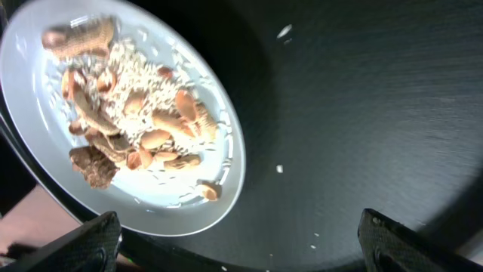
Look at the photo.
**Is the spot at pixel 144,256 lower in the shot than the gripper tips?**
yes

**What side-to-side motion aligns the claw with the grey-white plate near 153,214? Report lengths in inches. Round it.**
3 to the left

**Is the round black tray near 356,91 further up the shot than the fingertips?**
yes

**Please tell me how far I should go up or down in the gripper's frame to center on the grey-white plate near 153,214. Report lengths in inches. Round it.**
4 down

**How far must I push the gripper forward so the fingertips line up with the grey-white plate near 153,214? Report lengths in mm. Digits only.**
98

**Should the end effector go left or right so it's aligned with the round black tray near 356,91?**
right

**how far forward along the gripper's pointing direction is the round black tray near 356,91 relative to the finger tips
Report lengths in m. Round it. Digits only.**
0.06

